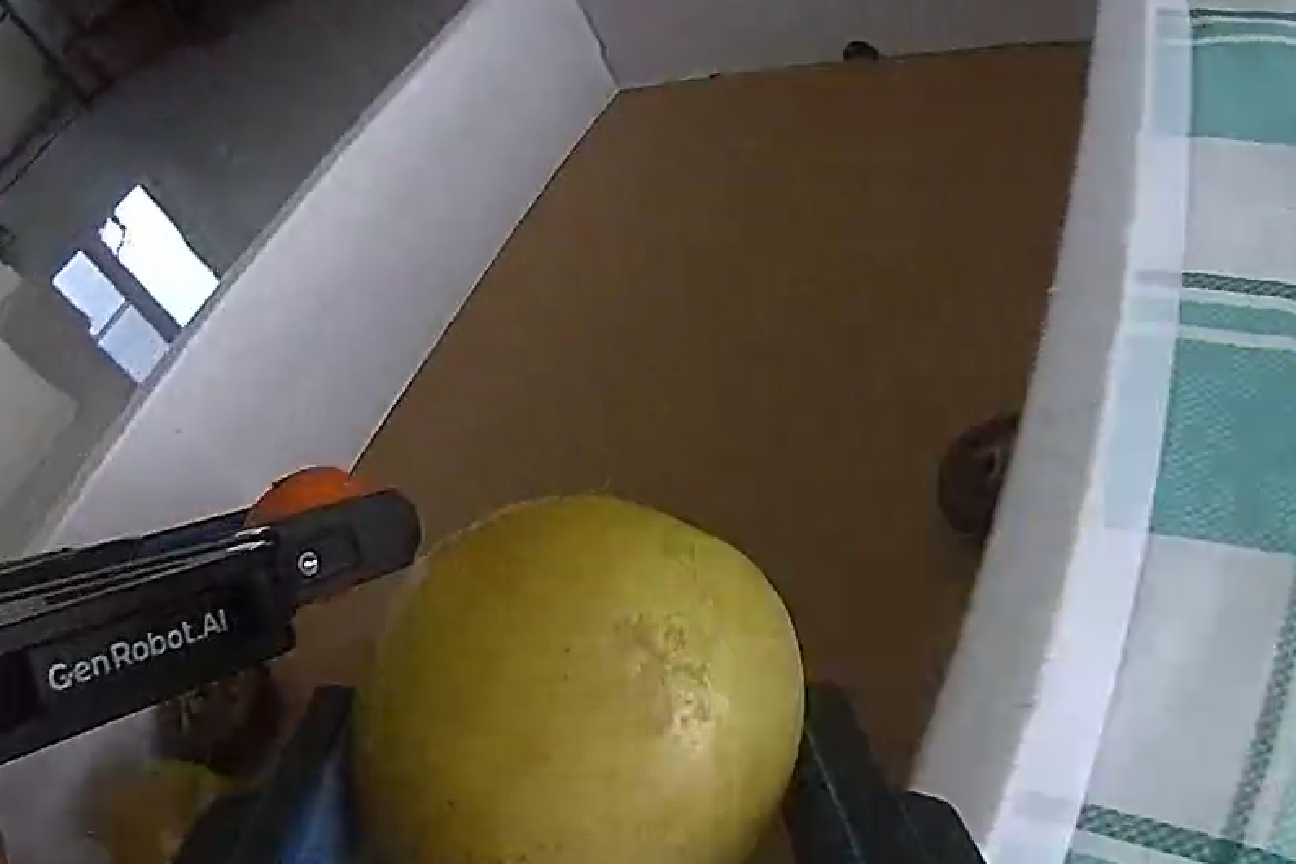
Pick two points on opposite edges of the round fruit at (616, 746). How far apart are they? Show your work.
Actual size ≈ 4.5 cm
Endpoints: (377, 652), (776, 809)
Size in the image = √((776 - 377)² + (809 - 652)²) = 429 px
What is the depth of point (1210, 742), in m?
0.19
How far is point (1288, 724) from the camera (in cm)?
18.4
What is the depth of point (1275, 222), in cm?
26.9
